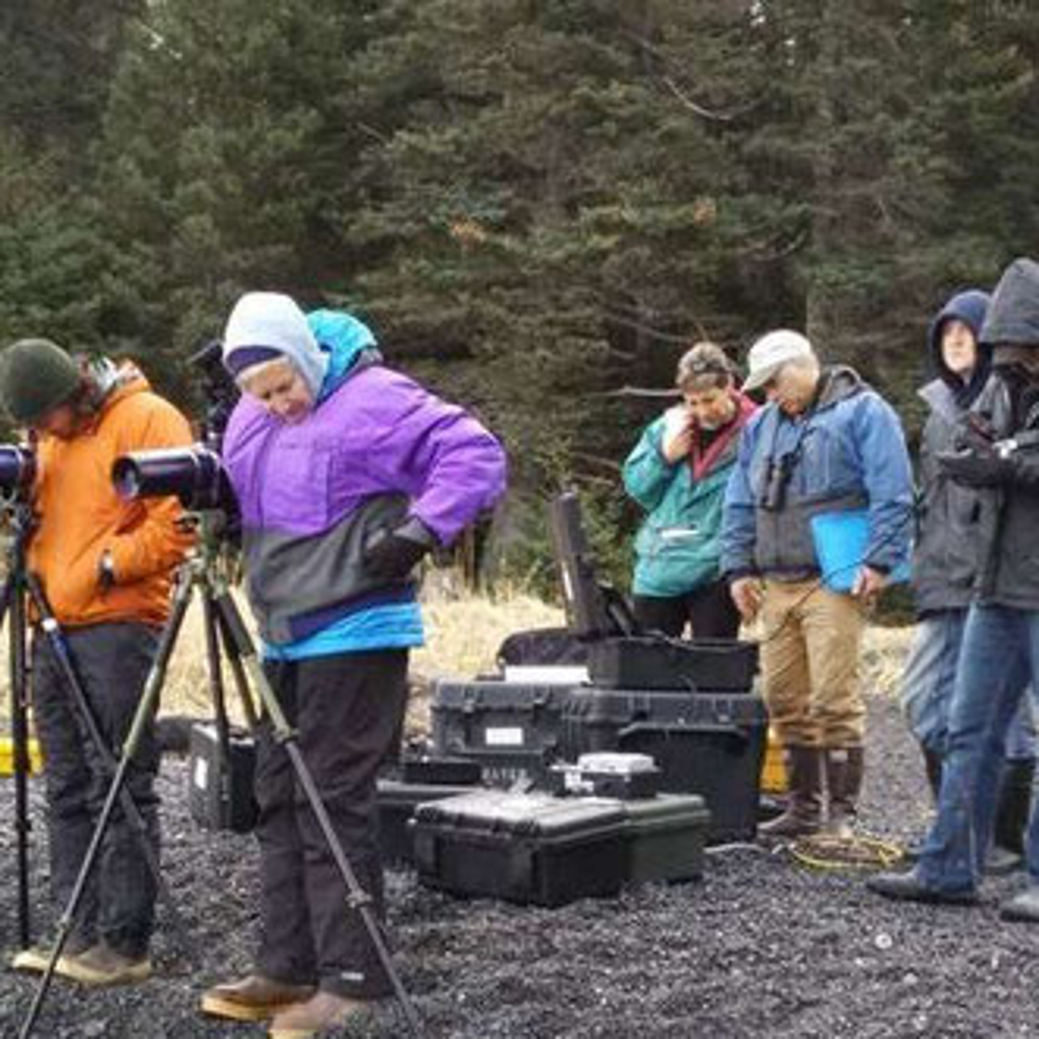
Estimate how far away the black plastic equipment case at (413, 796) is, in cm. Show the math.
Endpoints: (379, 786), (477, 786)
True size ~ 30.5 cm
Apparent size = 477 - 379 = 98 px
Focal length ~ 1700 px
Distance = focal length * true size / apparent size = 1700 * 30.5 / 98 = 529.1 cm
